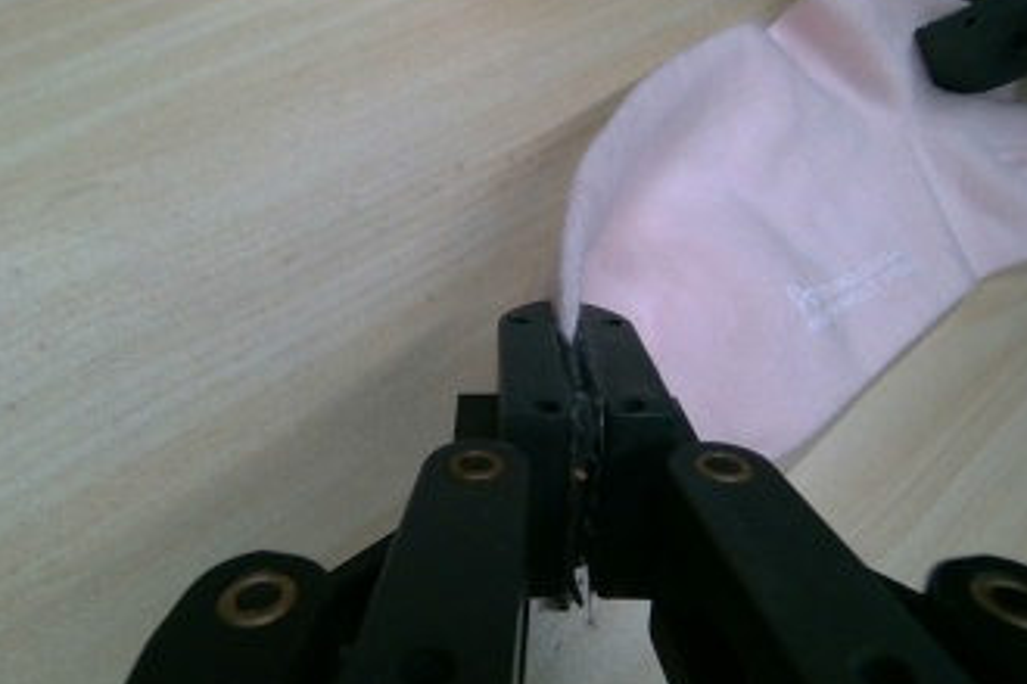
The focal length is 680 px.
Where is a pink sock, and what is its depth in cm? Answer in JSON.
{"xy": [804, 194], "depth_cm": 14.7}
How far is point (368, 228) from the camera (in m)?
0.12
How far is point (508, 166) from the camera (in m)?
0.14
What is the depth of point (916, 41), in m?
0.17
